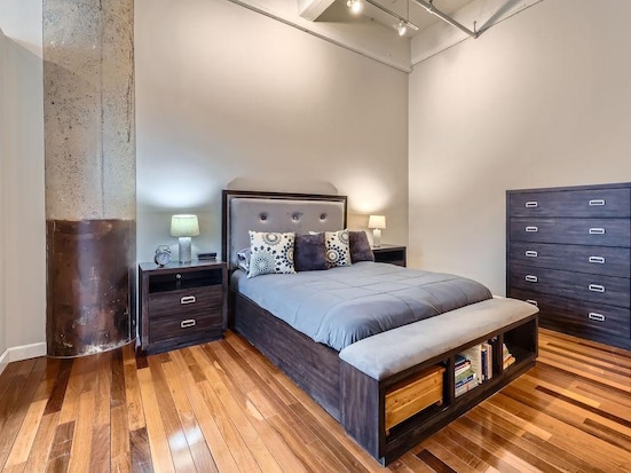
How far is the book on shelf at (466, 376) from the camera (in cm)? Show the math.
Endpoints: (454, 377), (475, 374)
Real span ~ 12.3 cm
Span in pixels = sqrt((475 - 454)**2 + (377 - 374)**2) = 21 px
Focal length ~ 330 px
Distance = focal length * real span / span in pixels = 330 * 12.3 / 21 = 193.3 cm
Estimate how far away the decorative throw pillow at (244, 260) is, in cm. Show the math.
Endpoints: (245, 247), (245, 273)
Real span ~ 24.3 cm
Span in pixels = 273 - 247 = 26 px
Distance = focal length * real span / span in pixels = 330 * 24.3 / 26 = 308.4 cm
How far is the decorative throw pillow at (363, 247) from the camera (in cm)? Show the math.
Endpoints: (361, 230), (361, 262)
Real span ~ 35.5 cm
Span in pixels = 262 - 230 = 32 px
Distance = focal length * real span / span in pixels = 330 * 35.5 / 32 = 366.1 cm
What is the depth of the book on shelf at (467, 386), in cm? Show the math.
Endpoints: (454, 391), (477, 379)
Real span ~ 14.7 cm
Span in pixels = sqrt((477 - 454)**2 + (391 - 379)**2) = 26 px
Distance = focal length * real span / span in pixels = 330 * 14.7 / 26 = 186.6 cm
